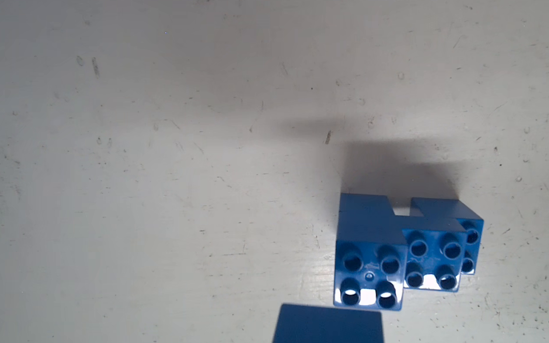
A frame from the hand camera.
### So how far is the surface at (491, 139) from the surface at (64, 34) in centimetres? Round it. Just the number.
28

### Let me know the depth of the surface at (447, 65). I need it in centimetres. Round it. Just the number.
17

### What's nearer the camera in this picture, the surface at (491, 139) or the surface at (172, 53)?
surface at (491, 139)

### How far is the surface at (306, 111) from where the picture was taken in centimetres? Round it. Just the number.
19

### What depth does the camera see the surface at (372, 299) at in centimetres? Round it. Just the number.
12

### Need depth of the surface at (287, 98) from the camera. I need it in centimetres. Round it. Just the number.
19

